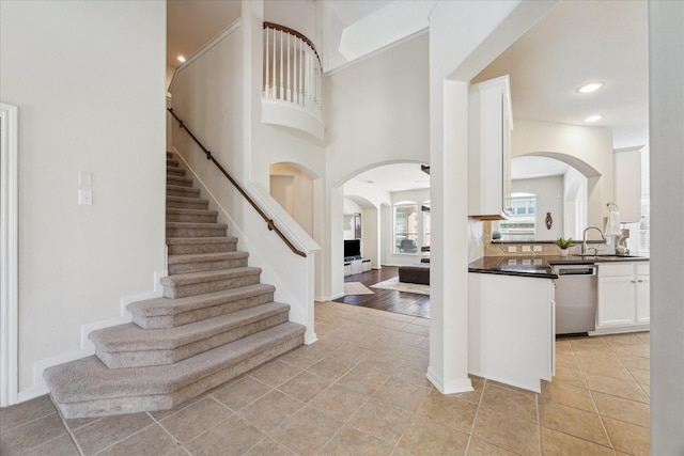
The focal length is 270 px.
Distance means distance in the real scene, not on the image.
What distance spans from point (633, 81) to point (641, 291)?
2481mm

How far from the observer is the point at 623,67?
2861mm

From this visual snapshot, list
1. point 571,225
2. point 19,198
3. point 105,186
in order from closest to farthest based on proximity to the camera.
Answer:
point 19,198, point 105,186, point 571,225

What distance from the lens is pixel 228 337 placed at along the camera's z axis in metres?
2.54

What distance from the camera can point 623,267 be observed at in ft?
10.6

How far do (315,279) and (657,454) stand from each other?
4.40 meters

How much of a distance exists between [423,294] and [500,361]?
3.11 m

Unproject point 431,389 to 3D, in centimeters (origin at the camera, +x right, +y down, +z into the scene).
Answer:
(71, 129, 216)

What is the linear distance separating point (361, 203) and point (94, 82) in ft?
26.0

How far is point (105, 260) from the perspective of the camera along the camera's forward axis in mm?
2381

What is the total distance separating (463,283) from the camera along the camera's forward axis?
7.19ft

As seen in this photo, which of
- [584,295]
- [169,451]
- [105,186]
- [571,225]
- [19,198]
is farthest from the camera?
[571,225]

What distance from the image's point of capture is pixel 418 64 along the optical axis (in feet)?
12.8

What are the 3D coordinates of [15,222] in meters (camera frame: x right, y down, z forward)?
(-2.33, -0.04, 1.92)

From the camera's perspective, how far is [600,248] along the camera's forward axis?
3.94m

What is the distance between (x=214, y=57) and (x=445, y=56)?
3.73 m

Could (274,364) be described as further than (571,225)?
No

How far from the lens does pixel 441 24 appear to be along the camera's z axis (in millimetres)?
2123

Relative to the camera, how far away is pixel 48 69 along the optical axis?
2.10m

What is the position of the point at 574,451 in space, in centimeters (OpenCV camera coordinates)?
(134, 129, 155)

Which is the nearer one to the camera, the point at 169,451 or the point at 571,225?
the point at 169,451

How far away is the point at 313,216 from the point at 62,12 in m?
3.69
